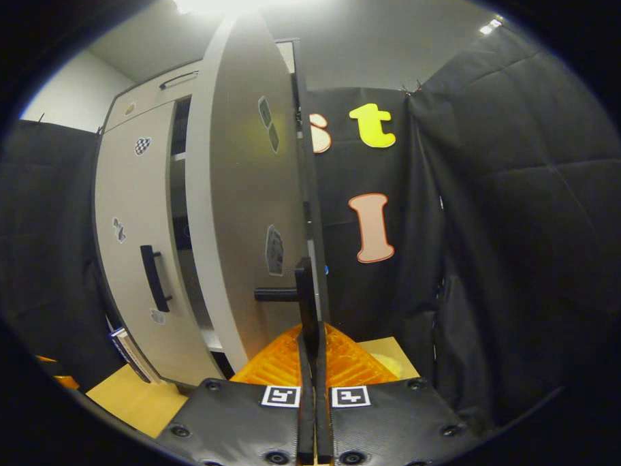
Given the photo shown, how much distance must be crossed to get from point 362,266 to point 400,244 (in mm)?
195

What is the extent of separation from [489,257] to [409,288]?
0.40m

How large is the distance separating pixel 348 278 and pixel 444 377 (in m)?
0.73

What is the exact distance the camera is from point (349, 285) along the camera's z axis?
2.786 feet

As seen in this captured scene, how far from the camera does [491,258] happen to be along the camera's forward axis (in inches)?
22.05

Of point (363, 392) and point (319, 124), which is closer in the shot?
point (363, 392)

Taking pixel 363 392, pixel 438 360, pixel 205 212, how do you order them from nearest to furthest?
pixel 363 392, pixel 205 212, pixel 438 360

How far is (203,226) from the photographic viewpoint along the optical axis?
0.10 meters

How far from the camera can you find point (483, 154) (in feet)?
1.65

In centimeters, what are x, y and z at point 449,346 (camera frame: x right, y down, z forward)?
(59.2, 55.3, 68.6)

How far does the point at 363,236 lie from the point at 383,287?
0.27 metres

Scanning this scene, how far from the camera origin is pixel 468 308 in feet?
2.23

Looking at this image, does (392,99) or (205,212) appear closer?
(205,212)

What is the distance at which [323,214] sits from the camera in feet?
2.73

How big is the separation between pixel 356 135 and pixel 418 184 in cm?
36.8

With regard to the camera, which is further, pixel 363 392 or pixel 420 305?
pixel 420 305

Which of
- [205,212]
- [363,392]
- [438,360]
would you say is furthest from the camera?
[438,360]

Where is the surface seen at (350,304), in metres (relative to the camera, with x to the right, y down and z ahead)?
(0.164, 0.334, 0.854)

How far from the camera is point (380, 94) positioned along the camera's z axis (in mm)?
889

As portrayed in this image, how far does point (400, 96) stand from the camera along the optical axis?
2.941 feet

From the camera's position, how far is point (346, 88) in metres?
0.88

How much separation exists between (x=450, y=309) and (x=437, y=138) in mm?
833

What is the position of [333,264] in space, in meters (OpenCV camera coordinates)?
(0.088, 0.139, 0.836)
